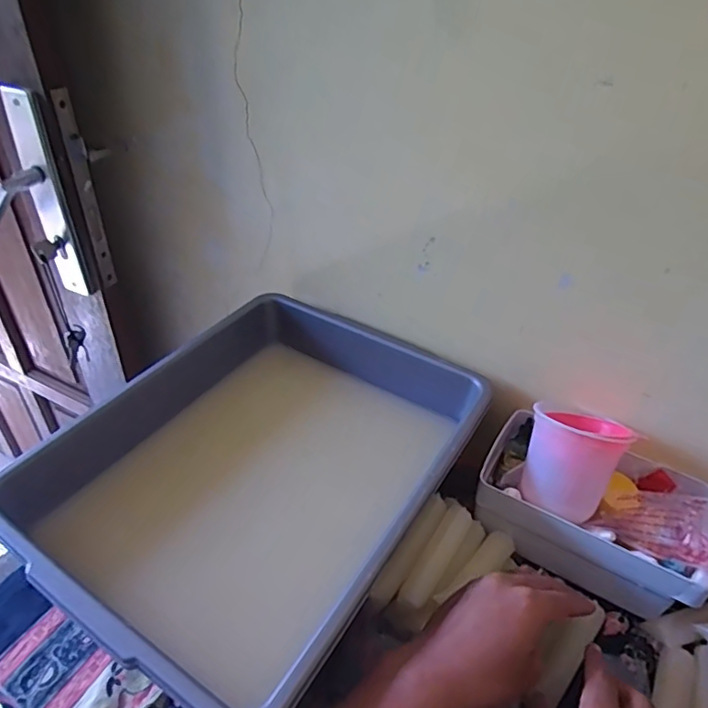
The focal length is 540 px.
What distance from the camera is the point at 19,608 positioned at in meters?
0.468

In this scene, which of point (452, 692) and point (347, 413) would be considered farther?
point (347, 413)

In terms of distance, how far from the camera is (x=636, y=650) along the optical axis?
469 mm

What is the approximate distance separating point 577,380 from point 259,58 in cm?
43.4

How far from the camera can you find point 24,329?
2.776 feet

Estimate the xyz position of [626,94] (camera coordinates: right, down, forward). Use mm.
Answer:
(189, -180, 384)

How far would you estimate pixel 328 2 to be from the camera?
0.478 meters

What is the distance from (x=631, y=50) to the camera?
1.220ft

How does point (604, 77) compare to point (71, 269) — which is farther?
point (71, 269)

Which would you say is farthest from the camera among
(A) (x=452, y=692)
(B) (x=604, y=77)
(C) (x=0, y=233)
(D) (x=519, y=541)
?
(C) (x=0, y=233)

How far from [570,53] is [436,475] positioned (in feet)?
1.087

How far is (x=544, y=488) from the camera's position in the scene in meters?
0.482

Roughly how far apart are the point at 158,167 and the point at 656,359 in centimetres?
59.5

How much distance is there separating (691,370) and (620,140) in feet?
0.658

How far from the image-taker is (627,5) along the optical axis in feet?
1.189

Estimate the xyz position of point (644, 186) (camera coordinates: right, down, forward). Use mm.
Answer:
(214, -124, 407)

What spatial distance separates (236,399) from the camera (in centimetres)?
61.1

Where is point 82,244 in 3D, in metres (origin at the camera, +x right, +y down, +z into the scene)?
(-0.332, -0.134, 0.655)

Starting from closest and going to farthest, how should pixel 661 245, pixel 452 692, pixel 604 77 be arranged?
1. pixel 452 692
2. pixel 604 77
3. pixel 661 245

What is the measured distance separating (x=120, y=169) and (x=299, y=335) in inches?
11.80

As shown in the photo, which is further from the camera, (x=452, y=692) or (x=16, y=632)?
(x=16, y=632)

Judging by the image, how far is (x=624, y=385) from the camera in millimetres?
494

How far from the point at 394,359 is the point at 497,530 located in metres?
0.227
